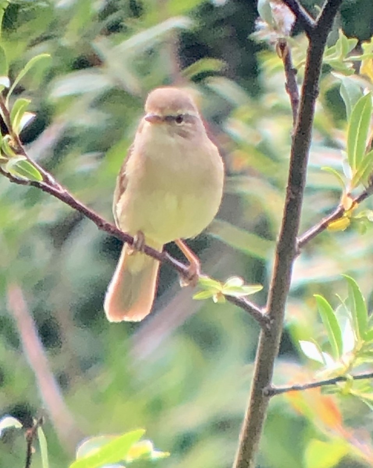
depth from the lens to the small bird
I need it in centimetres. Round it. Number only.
48
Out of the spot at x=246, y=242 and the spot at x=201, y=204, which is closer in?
spot at x=201, y=204
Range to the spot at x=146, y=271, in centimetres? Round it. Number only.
55
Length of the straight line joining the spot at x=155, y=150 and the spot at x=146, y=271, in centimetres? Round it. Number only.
8
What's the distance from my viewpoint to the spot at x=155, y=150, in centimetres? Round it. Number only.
49
